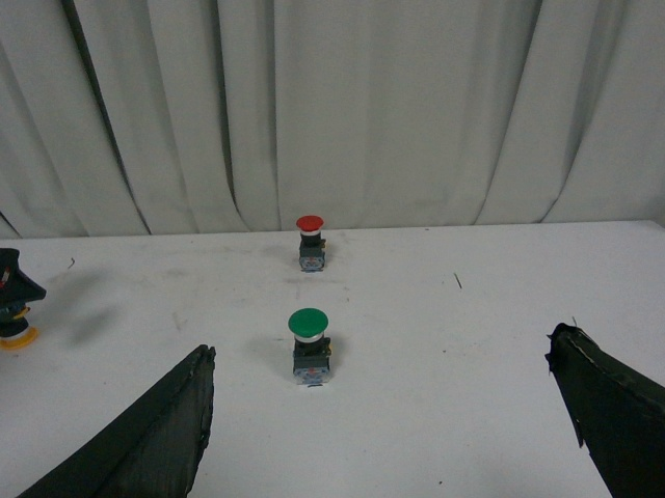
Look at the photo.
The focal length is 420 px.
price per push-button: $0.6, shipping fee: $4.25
(1) Check if point [213, 271] is closer to camera than point [622, 343].
Solution: No.
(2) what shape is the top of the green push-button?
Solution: round and flat, like a disc
(3) Judging from the image, how far is the green-capped push-button at [309, 348] from the red-capped push-button at [310, 241]? Reply in plain English.
Solution: The straight-line distance between the green-capped push-button at [309, 348] and the red-capped push-button at [310, 241] is 8.4 inches.
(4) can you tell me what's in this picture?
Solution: a few push-buttons with colored caps sit on a white table in front of a pale curtain, with two dark gripper fingers at the bottom edges.
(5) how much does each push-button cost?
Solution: each push-button costs $0.6.
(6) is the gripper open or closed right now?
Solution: the gripper is open, with its two fingers spread wide apart.
